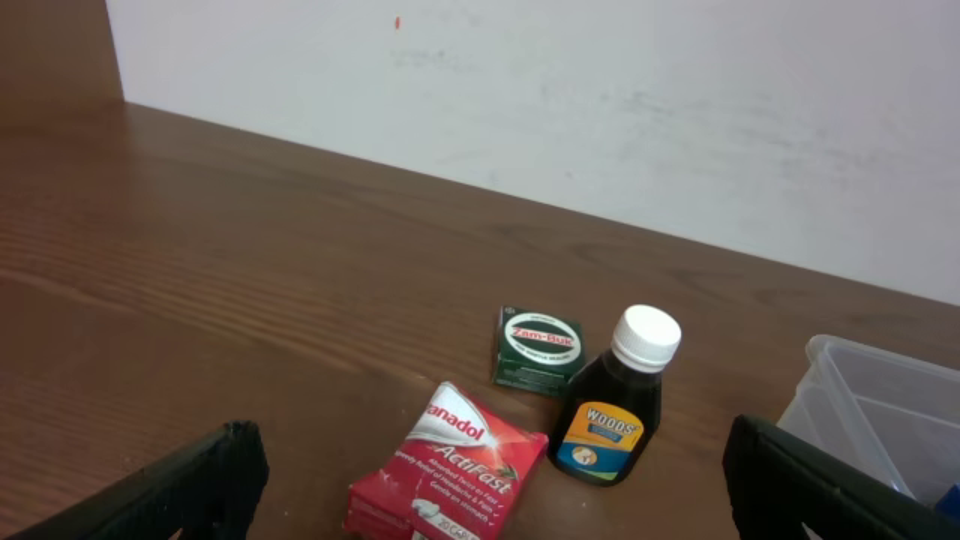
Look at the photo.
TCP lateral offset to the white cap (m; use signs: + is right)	0.077
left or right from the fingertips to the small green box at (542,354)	right
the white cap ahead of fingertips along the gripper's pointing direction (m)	0.121
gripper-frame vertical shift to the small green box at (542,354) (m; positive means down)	0.127
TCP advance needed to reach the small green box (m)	0.205
